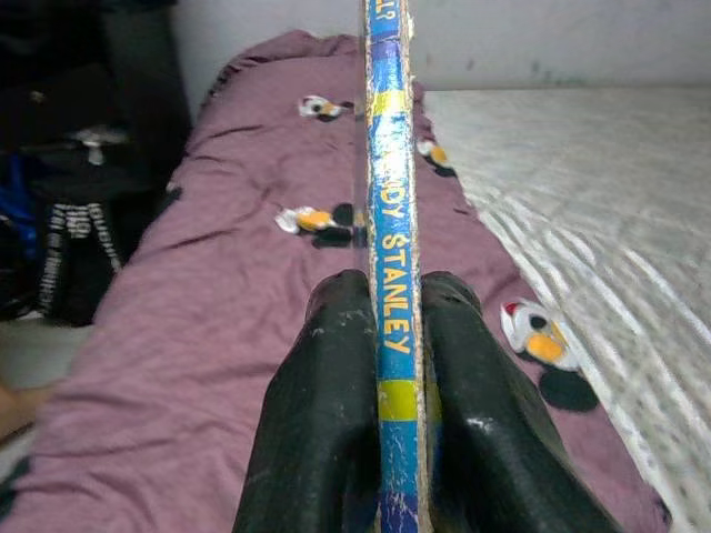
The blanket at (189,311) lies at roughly 48.9 cm from the camera.
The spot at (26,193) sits 97.9 cm from the camera.
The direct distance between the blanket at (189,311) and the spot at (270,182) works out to 30.4 cm.
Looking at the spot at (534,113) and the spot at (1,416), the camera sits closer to the spot at (1,416).
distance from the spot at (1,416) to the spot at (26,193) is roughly 46.9 cm
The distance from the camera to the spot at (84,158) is 94.9 cm.
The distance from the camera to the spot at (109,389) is 39.8 cm.
